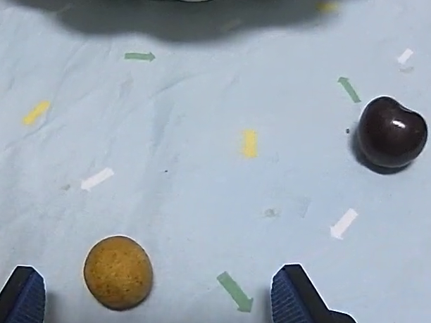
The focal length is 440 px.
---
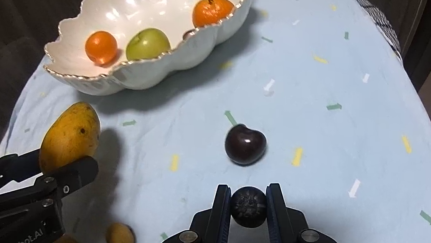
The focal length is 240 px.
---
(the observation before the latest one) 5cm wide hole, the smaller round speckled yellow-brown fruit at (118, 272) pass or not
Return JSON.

{"result": true}

